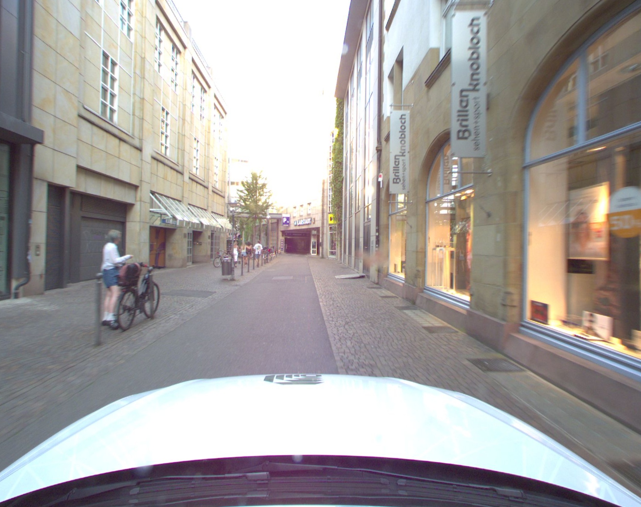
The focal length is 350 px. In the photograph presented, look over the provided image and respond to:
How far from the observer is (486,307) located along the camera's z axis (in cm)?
555

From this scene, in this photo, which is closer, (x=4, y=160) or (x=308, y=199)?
(x=4, y=160)

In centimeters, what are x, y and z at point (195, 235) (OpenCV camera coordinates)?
(-929, -131, 2517)

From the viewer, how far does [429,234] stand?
352 inches

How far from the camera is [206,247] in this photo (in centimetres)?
2527

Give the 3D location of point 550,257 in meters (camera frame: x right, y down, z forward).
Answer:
(3.07, 0.04, 5.08)

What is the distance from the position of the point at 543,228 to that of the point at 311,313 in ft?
14.4

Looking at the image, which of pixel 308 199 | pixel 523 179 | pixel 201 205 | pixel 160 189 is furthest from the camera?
pixel 308 199

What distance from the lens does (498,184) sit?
204 inches

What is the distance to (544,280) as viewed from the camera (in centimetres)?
508

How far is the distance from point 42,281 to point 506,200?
1102 centimetres

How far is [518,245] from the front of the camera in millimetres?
5020

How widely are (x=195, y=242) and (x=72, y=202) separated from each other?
1408cm

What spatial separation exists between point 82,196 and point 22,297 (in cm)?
468

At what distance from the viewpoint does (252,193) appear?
32844 mm

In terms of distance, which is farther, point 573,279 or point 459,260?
point 459,260

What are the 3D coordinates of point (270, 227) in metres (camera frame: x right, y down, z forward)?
(-8.11, -4.12, 55.01)

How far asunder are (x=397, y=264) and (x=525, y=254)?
760cm

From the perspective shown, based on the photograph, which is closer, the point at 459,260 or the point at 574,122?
the point at 574,122

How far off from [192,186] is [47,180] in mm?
12826

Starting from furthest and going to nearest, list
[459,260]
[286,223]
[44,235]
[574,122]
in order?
1. [286,223]
2. [44,235]
3. [459,260]
4. [574,122]

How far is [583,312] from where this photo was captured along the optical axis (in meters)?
4.27

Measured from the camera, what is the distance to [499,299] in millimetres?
5144
